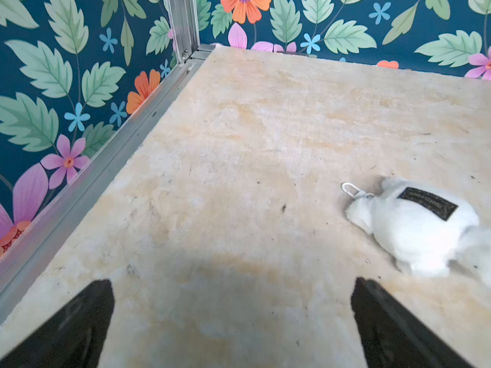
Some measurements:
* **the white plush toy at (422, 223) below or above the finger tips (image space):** above
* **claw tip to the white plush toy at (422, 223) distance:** 13.6 cm
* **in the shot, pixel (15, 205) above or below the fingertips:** above
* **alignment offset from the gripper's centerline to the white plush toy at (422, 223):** right 11.7 cm / down 2.8 cm
